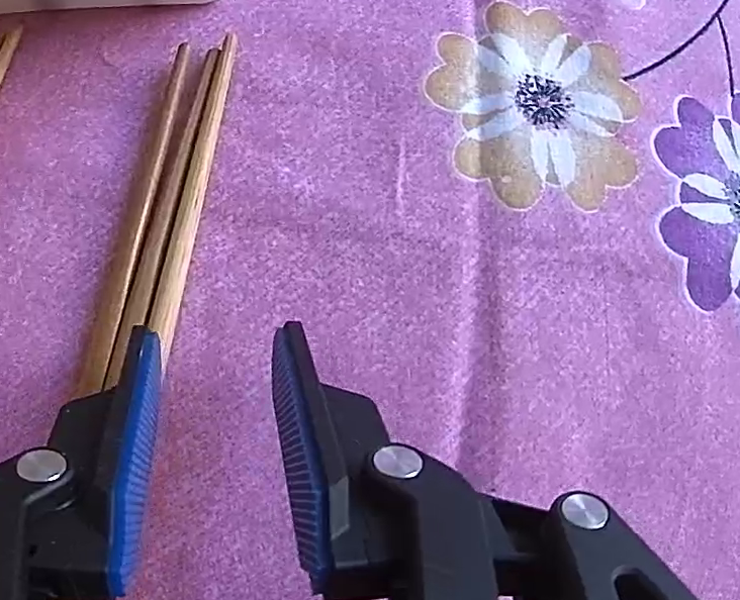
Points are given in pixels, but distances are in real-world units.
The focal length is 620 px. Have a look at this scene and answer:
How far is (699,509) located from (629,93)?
114 millimetres

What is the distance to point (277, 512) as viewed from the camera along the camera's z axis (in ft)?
0.453

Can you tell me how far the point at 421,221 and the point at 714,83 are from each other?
0.108 meters

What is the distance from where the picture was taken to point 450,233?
15.4 centimetres

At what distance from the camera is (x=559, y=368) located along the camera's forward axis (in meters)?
0.147

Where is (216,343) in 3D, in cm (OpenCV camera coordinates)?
(-3.6, 1.1, 14.6)

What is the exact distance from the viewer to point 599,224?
155mm

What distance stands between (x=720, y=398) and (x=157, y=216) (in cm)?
15.6

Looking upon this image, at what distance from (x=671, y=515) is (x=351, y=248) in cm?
10.9

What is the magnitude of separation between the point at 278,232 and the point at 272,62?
5.1 centimetres

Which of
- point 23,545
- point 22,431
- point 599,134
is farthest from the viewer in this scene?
point 599,134

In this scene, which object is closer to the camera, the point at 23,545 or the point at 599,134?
the point at 23,545

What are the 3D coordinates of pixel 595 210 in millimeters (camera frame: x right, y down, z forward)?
(60, -21, 156)

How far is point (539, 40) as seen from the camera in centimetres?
16.7

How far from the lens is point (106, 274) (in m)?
0.149

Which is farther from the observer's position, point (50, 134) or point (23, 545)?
point (50, 134)

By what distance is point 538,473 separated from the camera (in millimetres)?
141

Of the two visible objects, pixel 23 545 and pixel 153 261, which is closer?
pixel 23 545

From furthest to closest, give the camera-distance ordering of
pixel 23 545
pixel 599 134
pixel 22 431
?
1. pixel 599 134
2. pixel 22 431
3. pixel 23 545

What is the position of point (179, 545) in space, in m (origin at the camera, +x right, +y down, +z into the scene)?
(-0.041, 0.060, 0.135)

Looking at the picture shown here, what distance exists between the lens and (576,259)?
0.501ft

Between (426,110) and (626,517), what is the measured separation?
11.7 centimetres

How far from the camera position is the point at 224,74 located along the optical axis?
160mm
